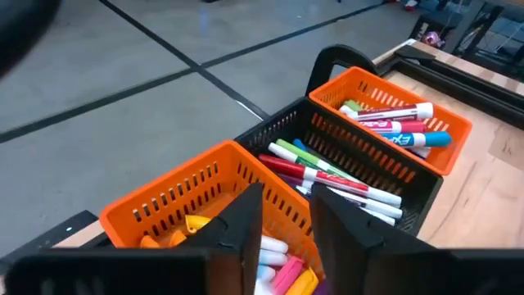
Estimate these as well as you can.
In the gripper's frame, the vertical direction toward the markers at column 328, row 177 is down.
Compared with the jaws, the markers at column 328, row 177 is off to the right.
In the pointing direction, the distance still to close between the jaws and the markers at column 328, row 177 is 12.7cm.
